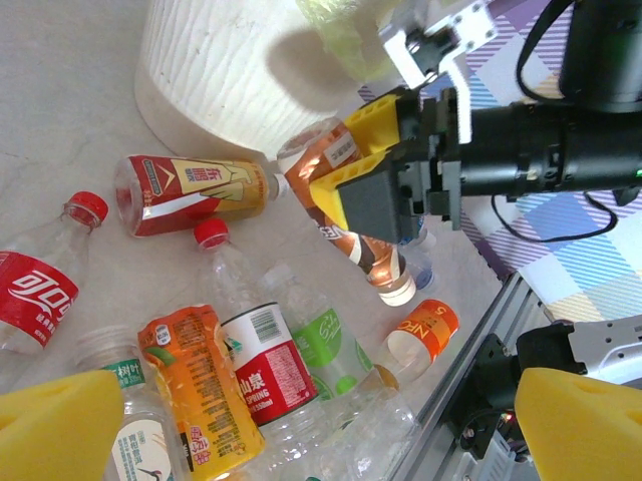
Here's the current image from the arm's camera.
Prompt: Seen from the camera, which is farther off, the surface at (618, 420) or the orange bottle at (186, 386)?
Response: orange bottle at (186, 386)

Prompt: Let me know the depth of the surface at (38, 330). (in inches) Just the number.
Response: 10.1

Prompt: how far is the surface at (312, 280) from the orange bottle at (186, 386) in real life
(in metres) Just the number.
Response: 0.218

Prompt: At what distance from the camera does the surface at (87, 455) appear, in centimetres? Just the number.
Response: 8.0

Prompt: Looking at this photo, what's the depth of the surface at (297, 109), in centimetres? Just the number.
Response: 38.3

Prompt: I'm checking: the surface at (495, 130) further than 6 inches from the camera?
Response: yes

